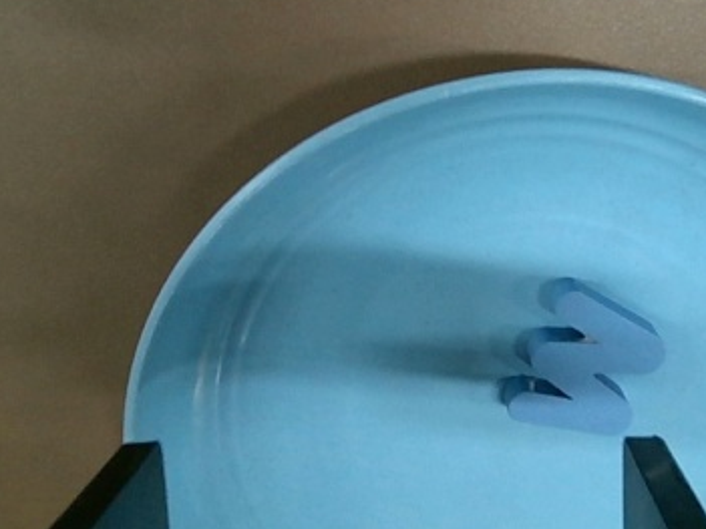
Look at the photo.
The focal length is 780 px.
Q1. In the camera on the hand, the blue plate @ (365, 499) is how much up or down from the gripper center line?
A1. Down by 1.4 inches.

Q2. How far must the jaws travel forward to reach the level of the blue plate?
A2. 1.6 inches.

Q3. Where does the blue plate sit, left or right, with respect to the gripper?
A3. Left.

